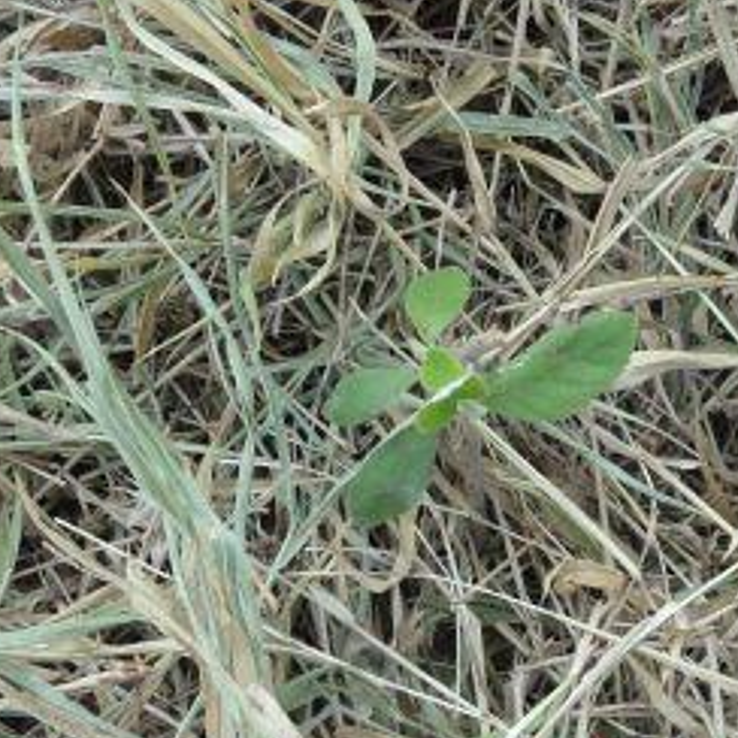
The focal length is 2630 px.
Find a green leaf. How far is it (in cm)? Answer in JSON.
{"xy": [564, 370], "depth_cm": 57.9}
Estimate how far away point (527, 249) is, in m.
0.640
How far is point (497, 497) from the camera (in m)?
0.621
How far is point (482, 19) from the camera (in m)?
0.638
